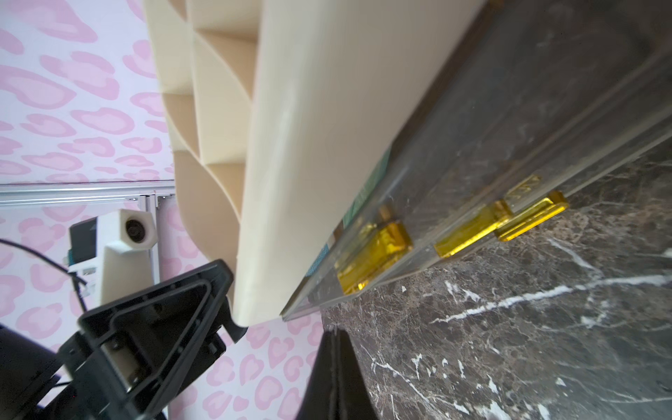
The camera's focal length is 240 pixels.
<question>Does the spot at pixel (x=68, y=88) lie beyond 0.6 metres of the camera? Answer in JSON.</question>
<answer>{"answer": false}</answer>
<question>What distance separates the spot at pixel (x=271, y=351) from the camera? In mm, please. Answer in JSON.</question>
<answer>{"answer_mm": 650}</answer>
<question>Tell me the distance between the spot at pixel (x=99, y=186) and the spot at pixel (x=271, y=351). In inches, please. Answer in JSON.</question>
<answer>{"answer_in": 22.1}</answer>
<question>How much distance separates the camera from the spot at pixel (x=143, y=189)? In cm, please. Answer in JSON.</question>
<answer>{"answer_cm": 57.1}</answer>
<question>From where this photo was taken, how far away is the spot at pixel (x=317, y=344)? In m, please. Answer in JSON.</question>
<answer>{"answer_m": 0.705}</answer>
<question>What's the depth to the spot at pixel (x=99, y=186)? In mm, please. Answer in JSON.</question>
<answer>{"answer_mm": 532}</answer>
